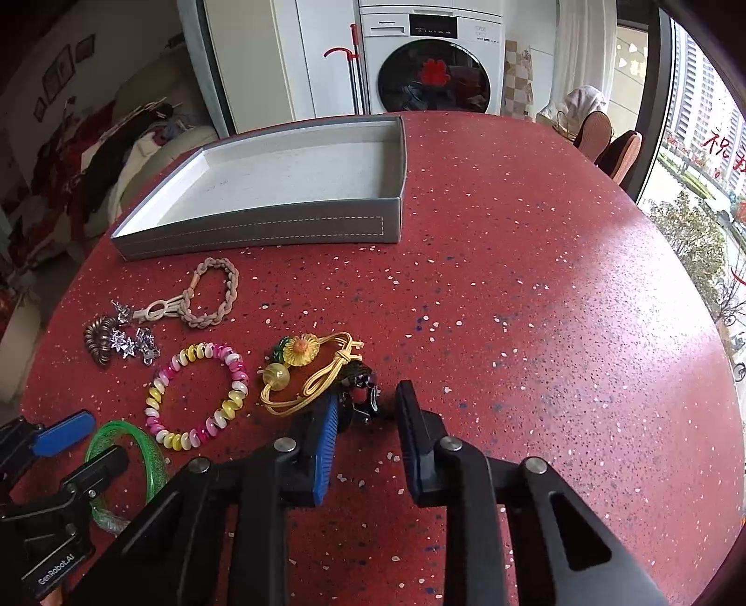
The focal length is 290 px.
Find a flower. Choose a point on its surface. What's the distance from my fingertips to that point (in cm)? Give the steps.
Where the fingertips would meet: pixel (367, 397), depth ≈ 12.9 cm
Flower: pixel (299, 350), depth ≈ 13.5 cm
Forward = object depth − fingertip depth = 13.5 − 12.9 = 0.6 cm
Right of the fingertips ≈ -3.3 cm
Down from the fingertips ≈ -2.1 cm
Distance = √(forward² + right² + down²) = √(0.6² + (-3.3)² + (-2.1)²) = 4.0 cm
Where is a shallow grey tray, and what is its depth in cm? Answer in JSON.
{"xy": [327, 179], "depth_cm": 25.0}
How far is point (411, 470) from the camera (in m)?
0.073
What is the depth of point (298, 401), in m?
0.111
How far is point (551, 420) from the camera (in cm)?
11.2
